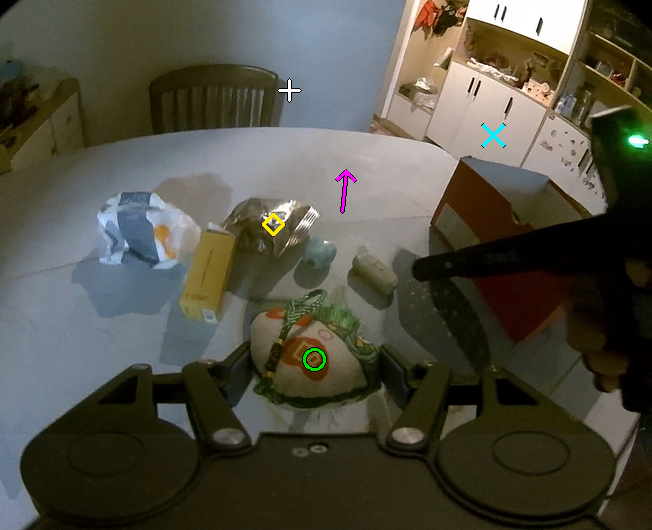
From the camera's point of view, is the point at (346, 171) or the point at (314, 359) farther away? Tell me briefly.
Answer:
The point at (346, 171) lies farther out.
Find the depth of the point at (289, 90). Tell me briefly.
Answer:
Its depth is about 102.6 centimeters.
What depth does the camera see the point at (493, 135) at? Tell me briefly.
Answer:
Roughly 175.0 centimeters from the viewpoint.
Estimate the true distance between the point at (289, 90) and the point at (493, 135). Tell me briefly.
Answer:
Close to 156.8 centimeters.
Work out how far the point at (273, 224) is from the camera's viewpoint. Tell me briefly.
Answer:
About 26.3 centimeters.
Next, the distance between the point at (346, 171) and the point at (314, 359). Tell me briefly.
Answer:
roughly 37.7 centimeters
